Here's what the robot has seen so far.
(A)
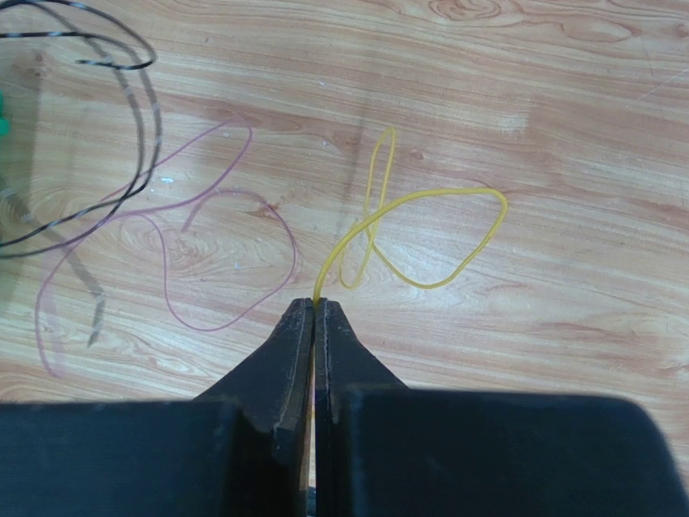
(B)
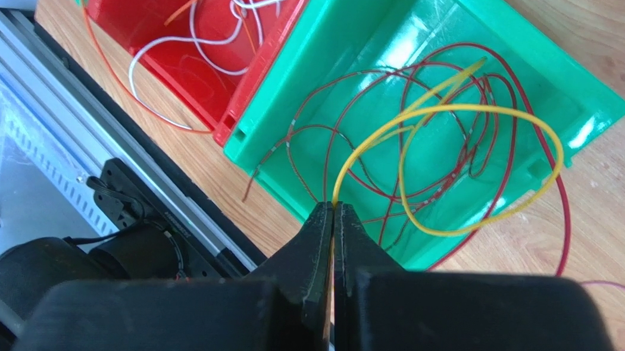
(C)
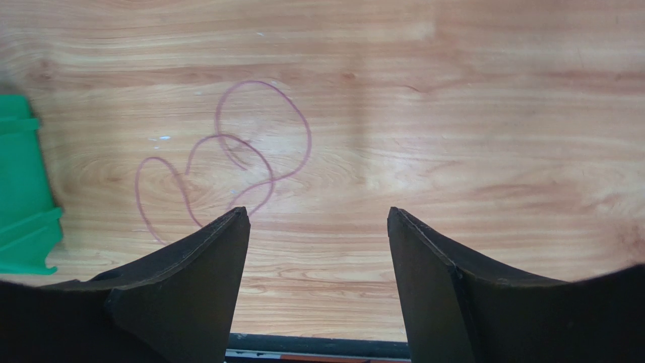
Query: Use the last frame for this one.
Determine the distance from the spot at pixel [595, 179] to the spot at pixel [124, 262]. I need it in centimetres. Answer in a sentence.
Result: It's about 45.0cm.
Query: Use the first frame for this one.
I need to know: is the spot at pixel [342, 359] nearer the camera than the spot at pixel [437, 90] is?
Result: yes
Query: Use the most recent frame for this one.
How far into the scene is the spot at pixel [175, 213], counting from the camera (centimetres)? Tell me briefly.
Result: Roughly 31.7cm.
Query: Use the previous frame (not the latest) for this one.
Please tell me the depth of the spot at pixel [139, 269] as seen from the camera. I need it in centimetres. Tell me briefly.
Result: 33.5cm from the camera.
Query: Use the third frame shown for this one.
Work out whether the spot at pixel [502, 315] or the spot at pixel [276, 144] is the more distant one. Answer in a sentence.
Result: I think the spot at pixel [276, 144].
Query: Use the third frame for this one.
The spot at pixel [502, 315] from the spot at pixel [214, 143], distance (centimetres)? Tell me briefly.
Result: Straight line: 27.6cm.
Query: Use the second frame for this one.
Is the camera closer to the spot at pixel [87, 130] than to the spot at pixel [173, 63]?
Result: no
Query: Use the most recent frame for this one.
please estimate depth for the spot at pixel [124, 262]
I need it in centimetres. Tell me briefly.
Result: 33.8cm.
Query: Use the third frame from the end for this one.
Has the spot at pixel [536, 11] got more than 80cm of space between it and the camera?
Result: no
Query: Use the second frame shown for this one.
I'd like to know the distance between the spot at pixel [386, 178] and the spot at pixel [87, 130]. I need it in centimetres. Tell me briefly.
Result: approx 31.8cm
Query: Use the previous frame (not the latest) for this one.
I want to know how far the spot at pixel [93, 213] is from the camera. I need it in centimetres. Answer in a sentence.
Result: It's about 43.8cm away.
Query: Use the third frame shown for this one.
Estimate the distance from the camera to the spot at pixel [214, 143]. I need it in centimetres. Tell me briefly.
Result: Maybe 29.5cm.
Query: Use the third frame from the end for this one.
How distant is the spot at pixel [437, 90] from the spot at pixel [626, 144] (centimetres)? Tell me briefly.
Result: Estimated: 12.9cm.
